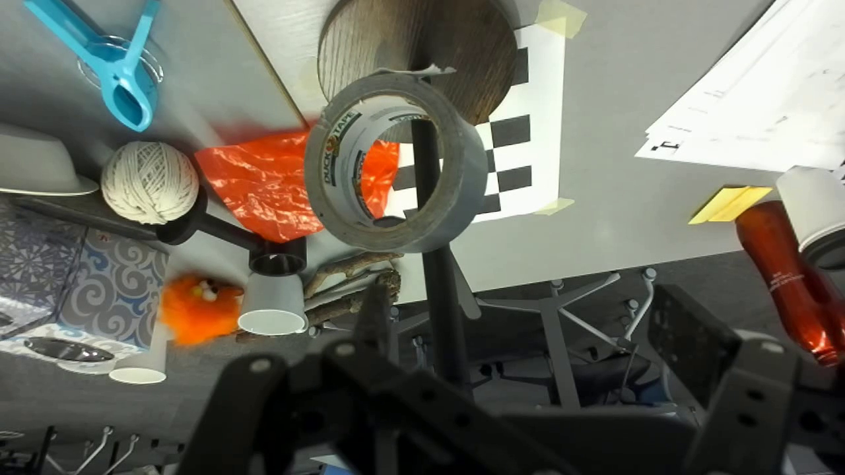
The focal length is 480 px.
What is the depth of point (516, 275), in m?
0.78
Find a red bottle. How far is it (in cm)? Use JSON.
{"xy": [802, 289], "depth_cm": 58.9}
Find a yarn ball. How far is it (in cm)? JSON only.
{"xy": [148, 182], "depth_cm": 43.1}
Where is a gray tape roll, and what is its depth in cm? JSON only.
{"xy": [385, 99], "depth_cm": 28.4}
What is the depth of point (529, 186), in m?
0.58
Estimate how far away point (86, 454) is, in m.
4.48
